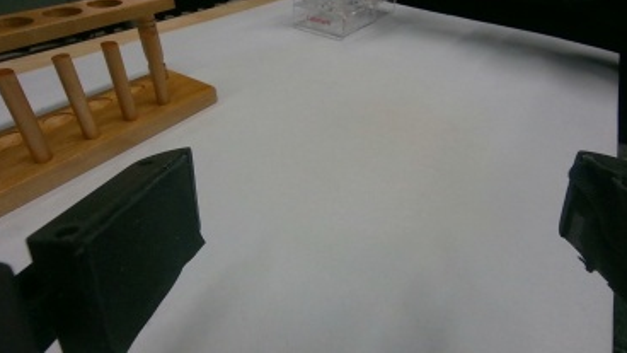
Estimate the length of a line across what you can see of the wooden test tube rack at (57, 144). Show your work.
Physical size ~ 10.7 cm
Edge pixels: (27, 10), (103, 161)
Size in pixels = sqrt((103 - 27)**2 + (161 - 10)**2) = 169 px
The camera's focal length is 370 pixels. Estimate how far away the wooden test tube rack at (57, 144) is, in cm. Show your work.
Distance from the camera = focal length * physical size / size in pixels = 370 * 10.7 / 169 = 23.4 cm
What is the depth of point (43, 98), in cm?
32.0
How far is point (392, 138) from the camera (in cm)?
30.1
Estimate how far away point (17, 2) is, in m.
1.352
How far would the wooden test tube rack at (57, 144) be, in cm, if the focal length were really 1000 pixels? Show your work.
Distance from the camera = focal length * physical size / size in pixels = 1000 * 10.7 / 169 = 63.3 cm
